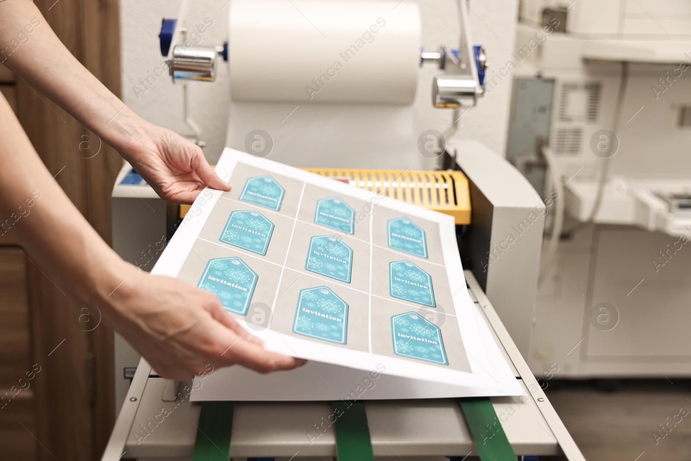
What is the distance between the camera and the yellow plastic guard near 406,189?
=> 42.0 inches
how far away is pixel 252,114 from the camera in this shot
=> 45.3 inches
How far into the scene is pixel 325,127, counting from the camera?
=> 46.1 inches
Please report the distance between the lens and pixel 275,266.
=> 31.6 inches
